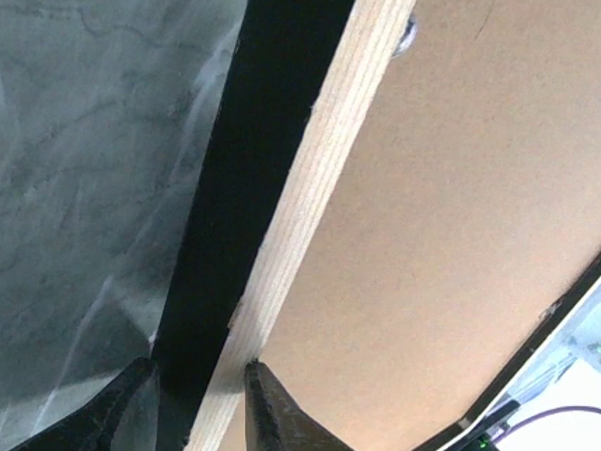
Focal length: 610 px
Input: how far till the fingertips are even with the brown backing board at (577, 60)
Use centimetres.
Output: 8.0 cm
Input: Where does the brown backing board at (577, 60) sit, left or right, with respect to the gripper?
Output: right
